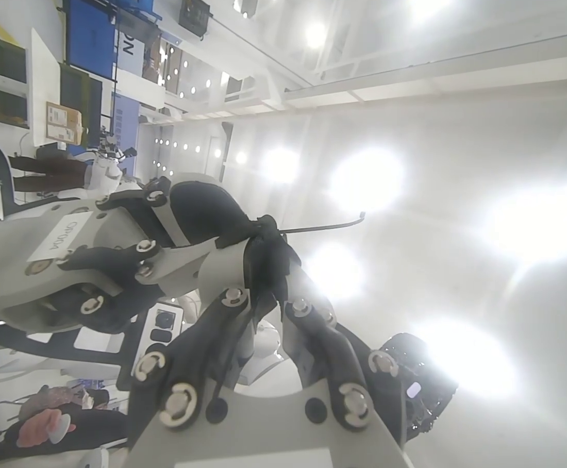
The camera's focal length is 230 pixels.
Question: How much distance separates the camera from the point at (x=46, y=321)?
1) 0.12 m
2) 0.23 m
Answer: 1)

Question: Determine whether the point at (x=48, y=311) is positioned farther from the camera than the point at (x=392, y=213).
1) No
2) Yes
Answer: 1)

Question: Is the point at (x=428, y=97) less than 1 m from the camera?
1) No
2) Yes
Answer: 1)

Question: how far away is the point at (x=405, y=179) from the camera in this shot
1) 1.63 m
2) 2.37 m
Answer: 2)

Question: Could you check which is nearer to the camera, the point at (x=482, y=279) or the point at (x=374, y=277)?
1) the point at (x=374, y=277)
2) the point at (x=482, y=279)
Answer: 2)

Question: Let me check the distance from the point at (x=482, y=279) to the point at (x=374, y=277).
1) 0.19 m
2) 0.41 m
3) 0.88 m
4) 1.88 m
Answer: 3)

